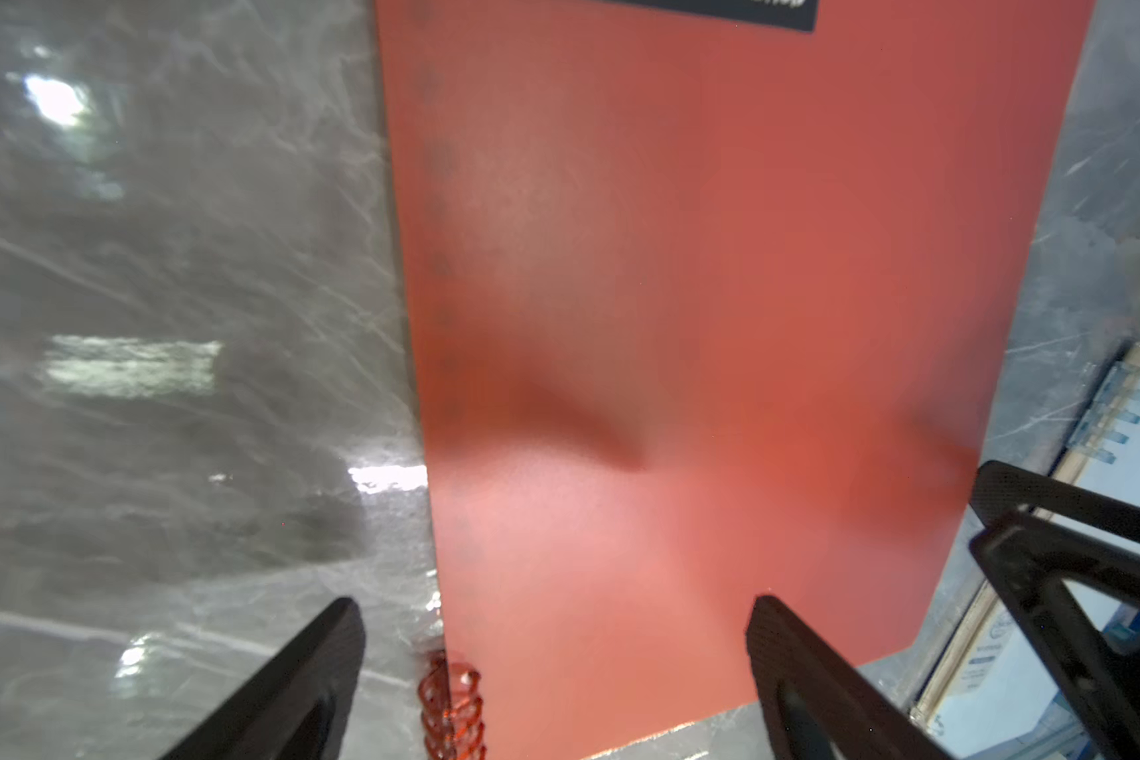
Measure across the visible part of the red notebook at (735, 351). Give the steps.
Actual size ≈ 22.3 cm
Edges: (735, 21), (735, 705)
Apparent size = 705 - 21 = 684 px
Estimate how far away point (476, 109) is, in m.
0.085
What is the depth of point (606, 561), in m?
0.134
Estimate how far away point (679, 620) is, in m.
0.155
